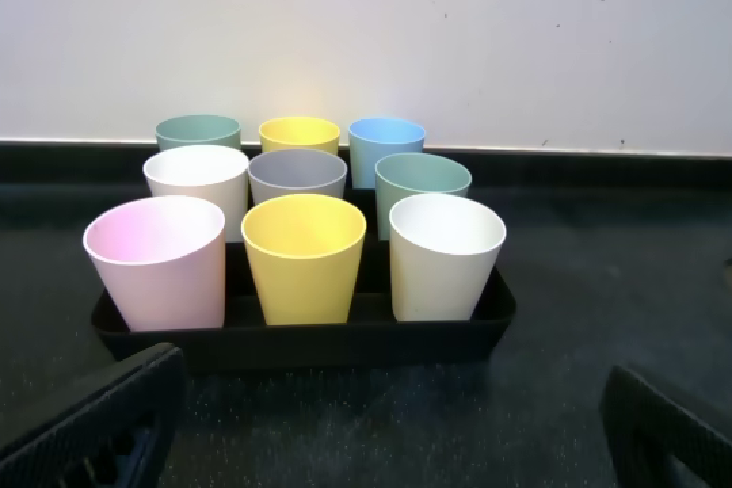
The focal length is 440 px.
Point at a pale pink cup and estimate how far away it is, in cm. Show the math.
Position in the image: (153, 241)
Endpoints: (152, 197), (158, 330)
Span in pixels = √((158 − 152)² + (330 − 197)²) = 133 px
Real span ≈ 8.3 cm
Distance = focal length × real span / span in pixels = 440 × 8.3 / 133 = 27.5 cm
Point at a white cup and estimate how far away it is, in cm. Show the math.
Position in the image: (449, 232)
Endpoints: (447, 194), (447, 319)
Span in pixels = 319 − 194 = 125 px
Real span ≈ 8.6 cm
Distance = focal length × real span / span in pixels = 440 × 8.6 / 125 = 30.3 cm
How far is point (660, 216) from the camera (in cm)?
50.2
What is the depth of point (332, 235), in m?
0.296
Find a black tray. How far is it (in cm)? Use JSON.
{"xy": [373, 340], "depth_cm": 26.7}
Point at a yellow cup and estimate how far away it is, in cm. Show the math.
Position in the image: (304, 229)
Endpoints: (303, 194), (303, 323)
Span in pixels = 323 − 194 = 129 px
Real span ≈ 8.3 cm
Distance = focal length × real span / span in pixels = 440 × 8.3 / 129 = 28.3 cm
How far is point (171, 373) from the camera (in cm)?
9.2
